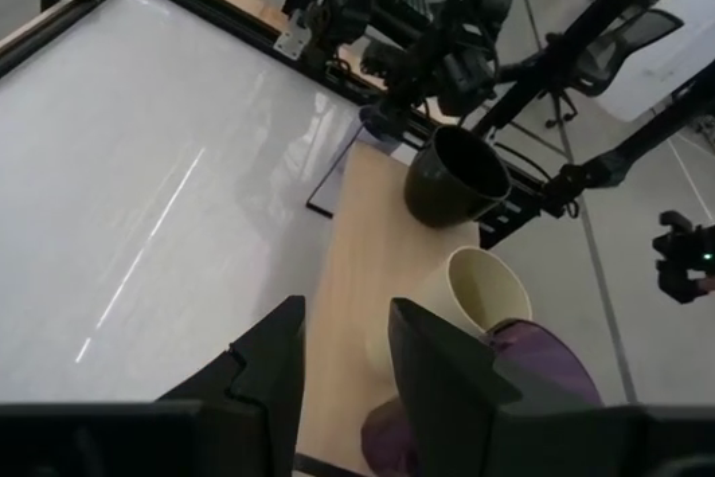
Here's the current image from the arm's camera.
Prompt: Zoomed in at the top of this image and scrolling down, which of the black mug or the beige cup comes into view first?
Response: The black mug.

Prompt: Sweeping left in the camera image, does the gripper travel toward or away from the beige cup?
Response: Away from.

